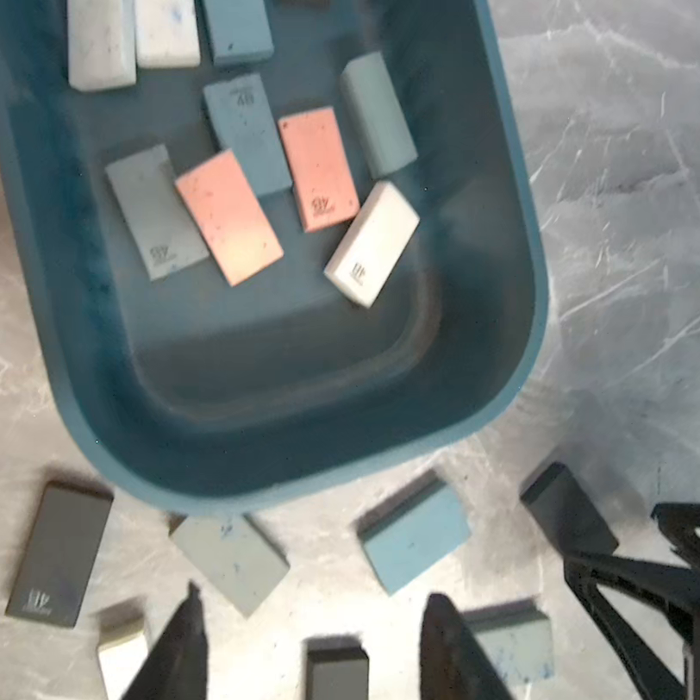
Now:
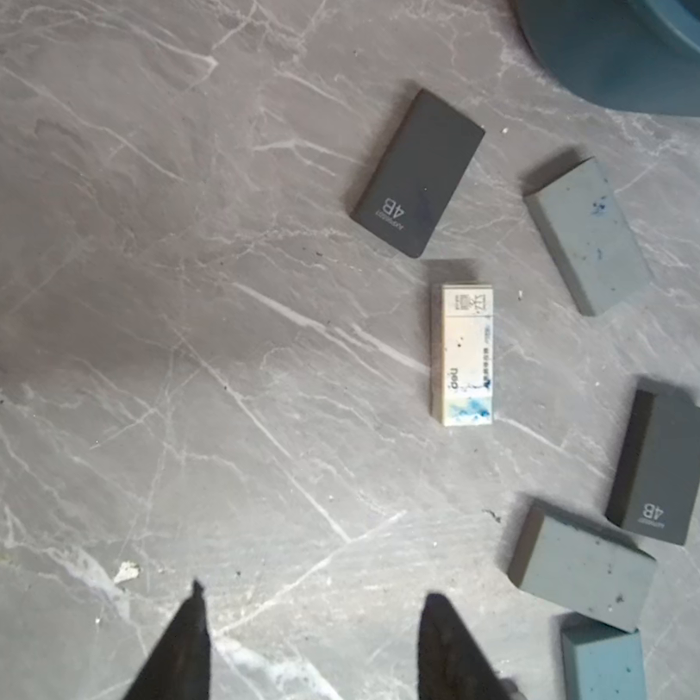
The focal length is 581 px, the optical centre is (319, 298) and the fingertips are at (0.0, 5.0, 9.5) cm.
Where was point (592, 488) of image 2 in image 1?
out of view
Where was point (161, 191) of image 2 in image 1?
out of view
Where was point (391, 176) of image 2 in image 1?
[32, 568]
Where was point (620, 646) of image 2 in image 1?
out of view
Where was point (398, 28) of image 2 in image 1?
[23, 425]
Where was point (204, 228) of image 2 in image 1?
out of view
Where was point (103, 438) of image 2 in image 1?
out of view
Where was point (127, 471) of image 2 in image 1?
out of view
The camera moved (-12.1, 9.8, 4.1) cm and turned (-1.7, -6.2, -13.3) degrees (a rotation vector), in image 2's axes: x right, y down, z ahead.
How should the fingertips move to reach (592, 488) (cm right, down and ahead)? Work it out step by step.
Match in image 1: out of view, so can't triangulate
Depth by eye ≈ 20.3 cm
Right of the camera ≈ 9.6 cm
Down from the camera ≈ 6.2 cm
From the fingertips = (right, down, depth) − fingertips = (9.6, 6.2, 20.3) − (0.0, 5.0, 9.5) = (9.6, 1.2, 10.8) cm
Would the fingertips close on that exact spot? no
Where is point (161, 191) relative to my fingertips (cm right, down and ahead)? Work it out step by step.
Match in image 1: out of view, so can't triangulate
Depth by eye ≈ 18.2 cm
Right of the camera ≈ -4.9 cm
Down from the camera ≈ -3.1 cm
From the fingertips = (right, down, depth) − fingertips = (-4.9, -3.1, 18.2) − (0.0, 5.0, 9.5) = (-4.9, -8.1, 8.7) cm
Would the fingertips close on that exact spot? no
